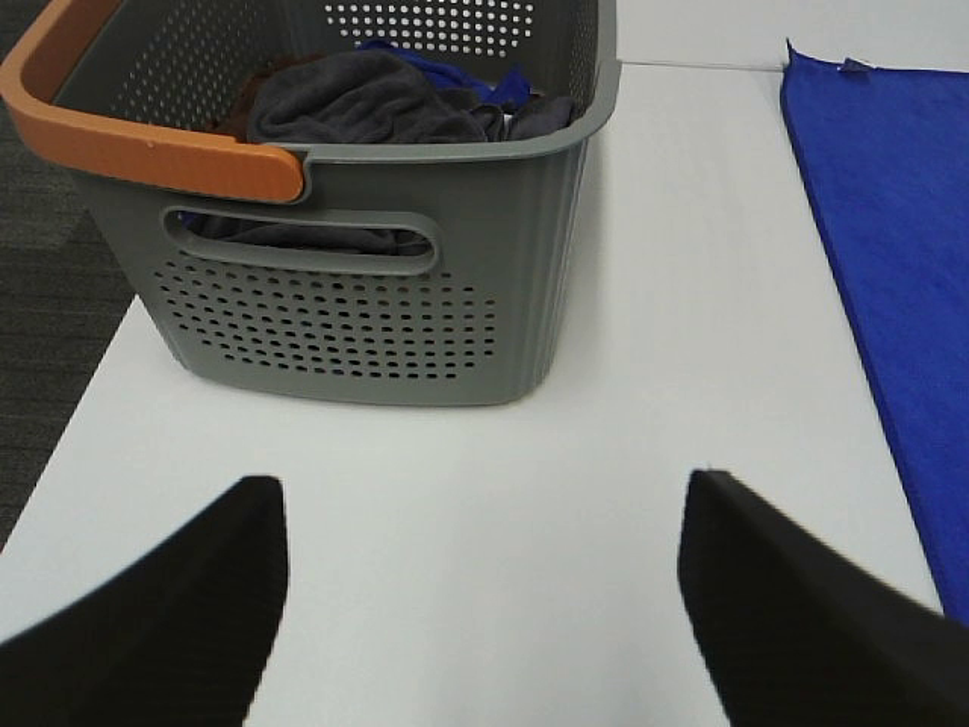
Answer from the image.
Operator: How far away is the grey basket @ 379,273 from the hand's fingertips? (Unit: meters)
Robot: It measures 0.221 meters.
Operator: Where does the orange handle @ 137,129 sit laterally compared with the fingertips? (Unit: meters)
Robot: Around 0.128 meters left.
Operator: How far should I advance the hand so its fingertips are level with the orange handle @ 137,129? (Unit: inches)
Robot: 7.7 inches in the pointing direction.
